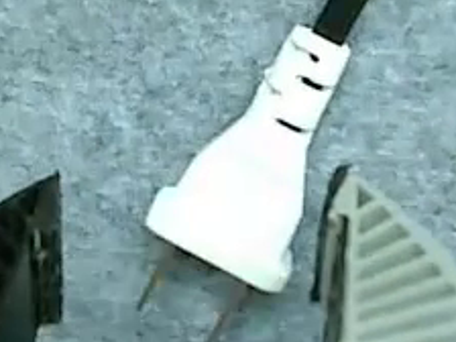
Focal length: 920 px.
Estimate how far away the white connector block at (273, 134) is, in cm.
17.5
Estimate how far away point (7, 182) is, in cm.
19.4
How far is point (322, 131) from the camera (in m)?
0.184
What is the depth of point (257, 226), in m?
0.173
